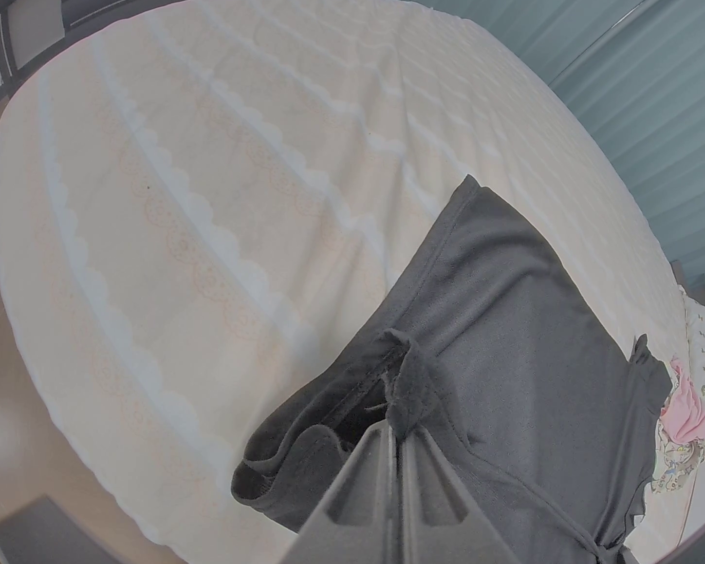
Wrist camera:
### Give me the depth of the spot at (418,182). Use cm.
The depth is 21 cm.

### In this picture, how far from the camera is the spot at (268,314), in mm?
Its depth is about 140 mm.

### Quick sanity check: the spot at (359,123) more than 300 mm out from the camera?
No.

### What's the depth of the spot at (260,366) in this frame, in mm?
It's about 130 mm away.

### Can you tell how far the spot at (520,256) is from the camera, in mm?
Around 204 mm.

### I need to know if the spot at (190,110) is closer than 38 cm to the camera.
Yes.

